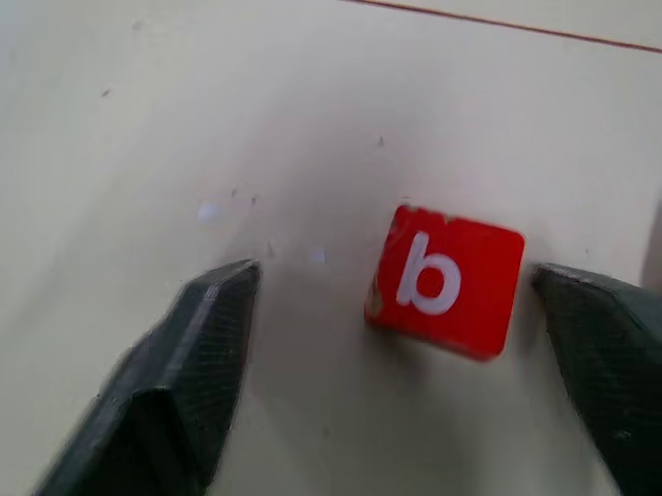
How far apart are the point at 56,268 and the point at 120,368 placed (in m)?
0.07

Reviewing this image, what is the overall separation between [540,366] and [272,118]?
0.10 meters

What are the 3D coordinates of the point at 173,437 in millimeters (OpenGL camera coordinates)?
(-23, -29, -61)

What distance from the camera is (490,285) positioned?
0.294ft

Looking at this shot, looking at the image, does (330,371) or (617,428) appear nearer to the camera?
(617,428)

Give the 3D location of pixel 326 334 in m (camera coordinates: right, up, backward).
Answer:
(0.000, -0.021, -0.098)

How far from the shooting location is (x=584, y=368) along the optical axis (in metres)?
0.07

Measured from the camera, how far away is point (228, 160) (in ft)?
0.39

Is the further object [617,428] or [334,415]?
[334,415]

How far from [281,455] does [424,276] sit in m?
0.05

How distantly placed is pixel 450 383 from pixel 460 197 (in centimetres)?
4.8

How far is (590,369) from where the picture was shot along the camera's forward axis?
73 millimetres

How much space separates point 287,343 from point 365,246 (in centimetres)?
3.2

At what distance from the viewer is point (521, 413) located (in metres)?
0.09

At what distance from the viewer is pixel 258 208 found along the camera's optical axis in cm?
11.3

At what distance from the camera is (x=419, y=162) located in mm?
114

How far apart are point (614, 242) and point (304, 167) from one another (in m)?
0.08

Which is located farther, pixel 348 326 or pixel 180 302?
pixel 348 326

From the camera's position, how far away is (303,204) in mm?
113

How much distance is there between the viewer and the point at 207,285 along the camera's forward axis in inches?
2.94

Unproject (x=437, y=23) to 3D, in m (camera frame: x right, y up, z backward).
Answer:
(0.037, 0.075, -0.135)
